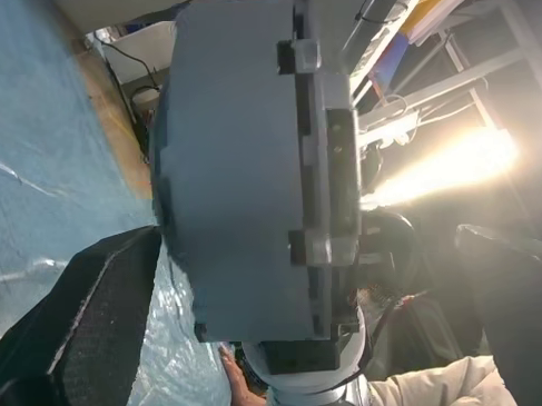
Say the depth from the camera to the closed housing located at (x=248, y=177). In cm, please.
~8.4 cm.
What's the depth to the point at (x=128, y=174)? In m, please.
~0.661 m.
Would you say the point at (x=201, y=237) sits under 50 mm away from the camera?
Nope.
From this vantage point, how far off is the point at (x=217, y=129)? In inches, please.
~3.3 in.
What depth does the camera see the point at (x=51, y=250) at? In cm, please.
~26.4 cm.
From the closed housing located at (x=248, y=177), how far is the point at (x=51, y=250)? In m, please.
~0.225 m.
